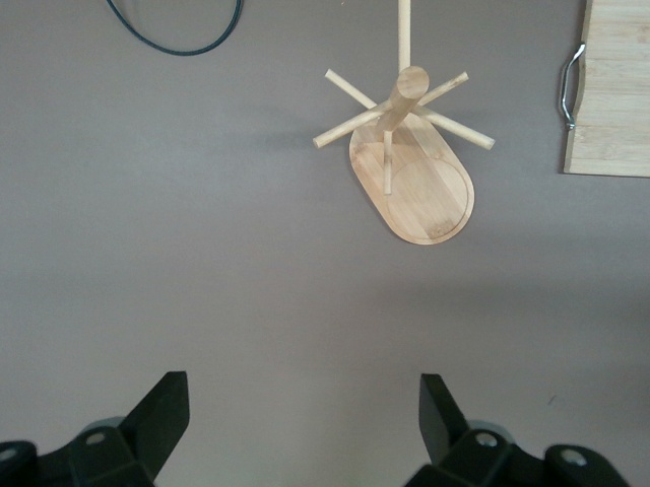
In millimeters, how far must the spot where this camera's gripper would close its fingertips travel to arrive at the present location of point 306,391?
512

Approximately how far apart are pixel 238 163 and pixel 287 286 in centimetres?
20.4

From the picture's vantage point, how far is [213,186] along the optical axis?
604 mm

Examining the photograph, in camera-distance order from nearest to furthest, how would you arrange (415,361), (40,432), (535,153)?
(535,153) → (415,361) → (40,432)

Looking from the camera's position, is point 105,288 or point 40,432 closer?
point 105,288

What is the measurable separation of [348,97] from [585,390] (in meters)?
0.587

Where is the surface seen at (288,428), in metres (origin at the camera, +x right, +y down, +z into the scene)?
(-0.066, 0.303, 0.656)

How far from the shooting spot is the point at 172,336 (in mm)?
642

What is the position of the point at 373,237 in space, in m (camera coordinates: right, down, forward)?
(0.069, -0.015, 0.603)

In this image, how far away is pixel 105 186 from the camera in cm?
61.2

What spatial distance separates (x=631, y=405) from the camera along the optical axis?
2.035 ft

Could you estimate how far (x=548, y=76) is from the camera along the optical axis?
0.557 m

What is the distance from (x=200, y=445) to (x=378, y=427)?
30.5 centimetres

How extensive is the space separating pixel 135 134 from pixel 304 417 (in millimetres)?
525

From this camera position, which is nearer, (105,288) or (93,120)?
(93,120)

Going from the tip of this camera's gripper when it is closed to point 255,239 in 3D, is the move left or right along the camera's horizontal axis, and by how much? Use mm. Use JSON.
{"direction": "left", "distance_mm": 103}

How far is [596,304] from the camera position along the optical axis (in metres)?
0.600

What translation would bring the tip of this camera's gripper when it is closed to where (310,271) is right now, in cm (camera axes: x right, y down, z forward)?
(-1.8, -2.5, 45.1)

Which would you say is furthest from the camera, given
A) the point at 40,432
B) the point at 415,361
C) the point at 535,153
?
the point at 40,432

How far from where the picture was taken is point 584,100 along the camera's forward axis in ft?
1.790

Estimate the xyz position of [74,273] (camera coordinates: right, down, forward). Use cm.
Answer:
(-41.2, 4.2, 63.5)

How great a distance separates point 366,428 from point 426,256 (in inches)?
11.95

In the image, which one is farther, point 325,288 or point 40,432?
point 40,432

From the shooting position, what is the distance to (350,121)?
0.337 meters

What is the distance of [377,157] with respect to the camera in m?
0.577

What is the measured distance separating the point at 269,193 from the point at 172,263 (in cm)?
19.3

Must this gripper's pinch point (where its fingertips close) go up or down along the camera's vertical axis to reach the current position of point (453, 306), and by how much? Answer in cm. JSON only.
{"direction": "down", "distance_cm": 3.0}
